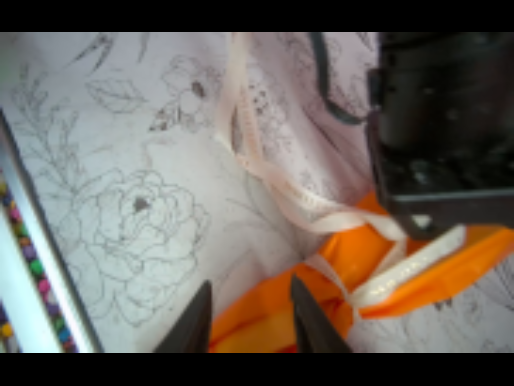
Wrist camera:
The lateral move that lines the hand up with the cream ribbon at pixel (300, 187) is 7.1 centimeters right.
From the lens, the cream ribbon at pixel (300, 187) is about 25.3 centimeters away.
